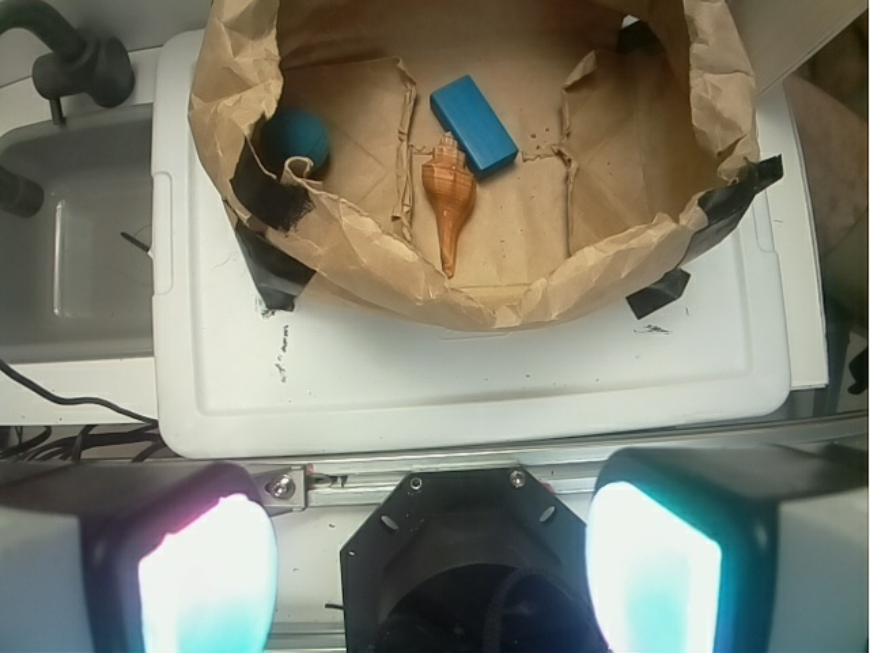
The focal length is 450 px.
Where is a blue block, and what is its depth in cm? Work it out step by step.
Position in the image: (464, 112)
Endpoints: (447, 86), (500, 168)
Span in pixels = √((500 − 447)² + (168 − 86)²) = 98 px
True span ≈ 6.3 cm
Depth = focal length × true span ÷ span in pixels = 450 × 6.3 ÷ 98 = 28.9 cm
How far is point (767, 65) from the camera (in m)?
0.263
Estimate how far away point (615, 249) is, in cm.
16.0
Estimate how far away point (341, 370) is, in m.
0.280
